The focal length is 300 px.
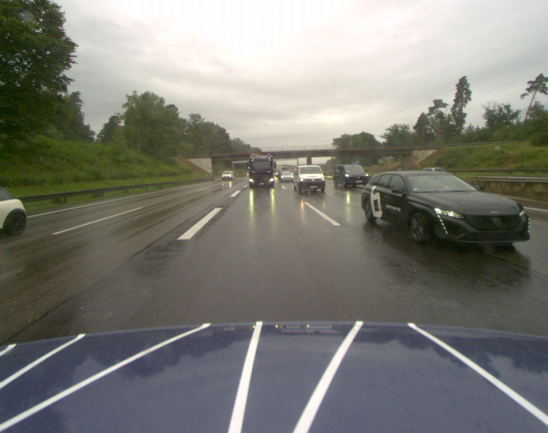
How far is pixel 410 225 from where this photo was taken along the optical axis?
6331 millimetres

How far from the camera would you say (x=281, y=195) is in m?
19.5

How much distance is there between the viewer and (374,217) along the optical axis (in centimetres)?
838

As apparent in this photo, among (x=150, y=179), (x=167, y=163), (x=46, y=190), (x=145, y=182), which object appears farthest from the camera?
(x=167, y=163)

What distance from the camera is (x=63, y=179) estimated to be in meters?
20.1

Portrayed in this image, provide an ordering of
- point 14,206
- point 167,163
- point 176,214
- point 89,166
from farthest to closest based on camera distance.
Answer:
1. point 167,163
2. point 89,166
3. point 176,214
4. point 14,206

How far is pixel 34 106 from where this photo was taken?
2516cm

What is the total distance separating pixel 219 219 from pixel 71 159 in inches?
913

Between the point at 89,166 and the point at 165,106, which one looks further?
the point at 165,106

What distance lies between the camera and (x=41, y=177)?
61.3 ft

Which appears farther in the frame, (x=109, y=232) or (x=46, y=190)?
(x=46, y=190)

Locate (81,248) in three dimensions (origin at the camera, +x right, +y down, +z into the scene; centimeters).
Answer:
(-456, 73, 694)

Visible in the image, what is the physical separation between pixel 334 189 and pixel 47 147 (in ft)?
87.7

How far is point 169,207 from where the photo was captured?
1448cm

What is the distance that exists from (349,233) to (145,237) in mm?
5387

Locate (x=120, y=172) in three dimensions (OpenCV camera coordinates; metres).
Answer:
(-15.81, -4.55, 29.28)

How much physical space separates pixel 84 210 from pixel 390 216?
45.0 feet

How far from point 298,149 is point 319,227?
63491 mm

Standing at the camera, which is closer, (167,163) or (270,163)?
(270,163)

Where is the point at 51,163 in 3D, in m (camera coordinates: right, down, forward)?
(-17.31, -4.09, 21.81)

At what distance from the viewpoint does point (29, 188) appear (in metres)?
17.3

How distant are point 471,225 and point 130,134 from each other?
48.8m

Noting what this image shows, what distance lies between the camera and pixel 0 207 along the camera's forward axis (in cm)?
737
